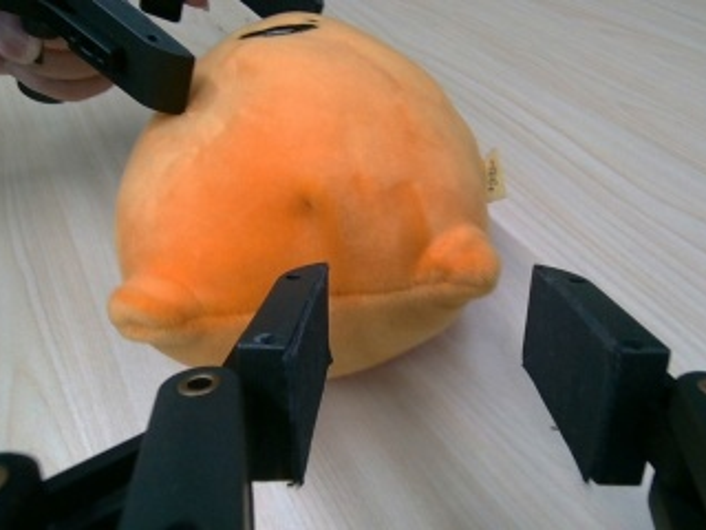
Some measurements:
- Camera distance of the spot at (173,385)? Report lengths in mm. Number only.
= 68
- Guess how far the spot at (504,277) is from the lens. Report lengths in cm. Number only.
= 21.6
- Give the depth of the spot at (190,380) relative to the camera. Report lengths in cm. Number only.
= 6.9
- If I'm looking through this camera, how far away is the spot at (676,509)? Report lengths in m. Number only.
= 0.062
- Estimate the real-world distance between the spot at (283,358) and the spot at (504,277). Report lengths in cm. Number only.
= 16.7
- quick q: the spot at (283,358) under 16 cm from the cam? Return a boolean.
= True
